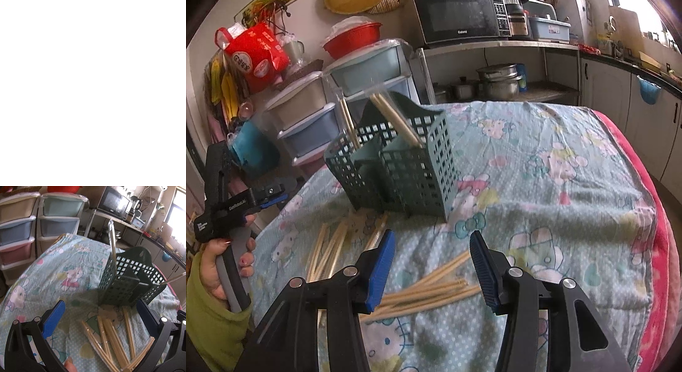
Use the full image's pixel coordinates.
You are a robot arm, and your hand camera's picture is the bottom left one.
### Please tell me the depth of the dark green perforated utensil caddy seen at <129, 284> as seen from the camera. [cm] Round it.
Approximately 18 cm

### What's the depth of the point at <128, 323> in this frame? [cm] Round it.
Approximately 20 cm

### For the tablecloth seen at <45, 274> and the point at <46, 295>, which is farther from the camera?
The tablecloth seen at <45, 274>

### What distance separates the point at <101, 290> from the camera? [cm] Round it.
Approximately 23 cm

### The point at <112, 264> vs the point at <71, 237>, which is nearer the lens?
The point at <112, 264>

### Distance of the point at <132, 324> from the lens? [cm] Round it.
Approximately 20 cm

